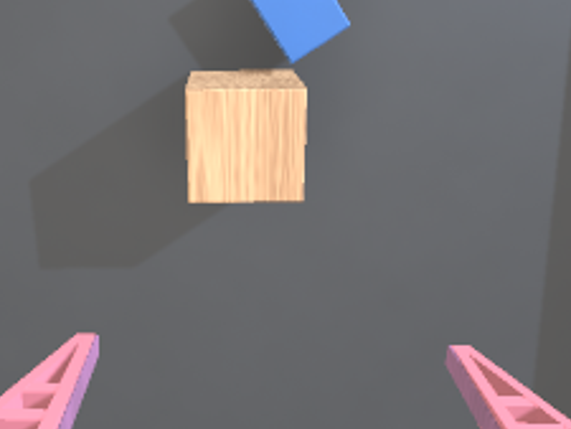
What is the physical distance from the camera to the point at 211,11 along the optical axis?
0.718ft

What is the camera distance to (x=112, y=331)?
0.916 ft

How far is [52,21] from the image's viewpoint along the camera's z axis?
21.2 cm

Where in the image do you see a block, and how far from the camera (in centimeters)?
[244, 135], 19.8 centimeters

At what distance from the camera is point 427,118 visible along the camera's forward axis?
0.824 ft

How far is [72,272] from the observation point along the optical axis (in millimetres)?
263
